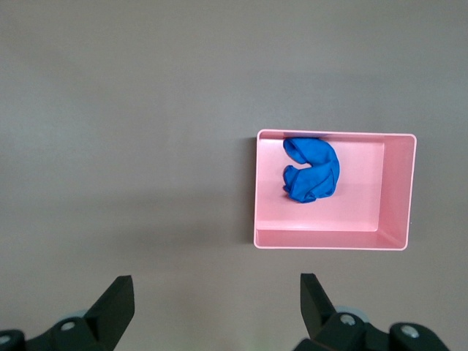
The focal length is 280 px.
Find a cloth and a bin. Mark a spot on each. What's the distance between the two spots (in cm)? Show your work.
Cloth: at (311, 170), depth ~ 63.8 cm
Bin: at (395, 194), depth ~ 63.1 cm
Difference in the image plane ~ 19.5 cm
Depth difference = 63.8 - 63.1 = 0.7 cm
Total distance = sqrt(difference in the image plane**2 + depth difference**2) = sqrt(19.5**2 + 0.7**2) = 19.5 cm
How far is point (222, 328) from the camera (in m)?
0.712
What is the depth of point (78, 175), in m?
0.667
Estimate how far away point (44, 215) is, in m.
0.676
